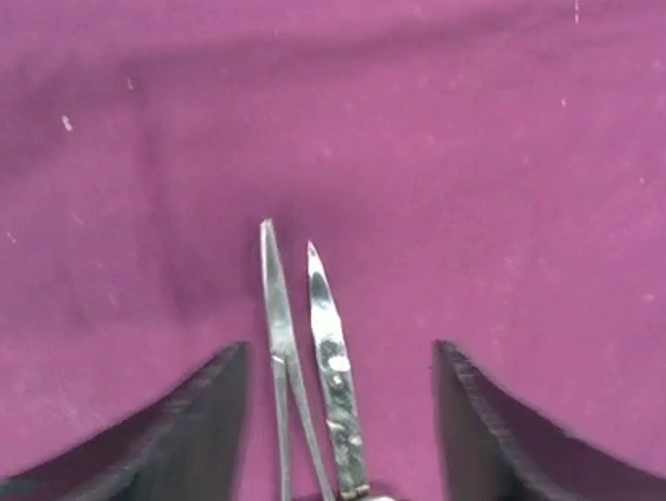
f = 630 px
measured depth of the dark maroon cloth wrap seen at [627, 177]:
21.7 centimeters
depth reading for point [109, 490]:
7.2 centimeters
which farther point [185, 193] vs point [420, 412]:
point [420, 412]
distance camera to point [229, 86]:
18.2 centimeters
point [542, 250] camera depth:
21.8 centimeters
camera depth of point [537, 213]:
21.4 centimeters
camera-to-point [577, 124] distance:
20.6 centimeters
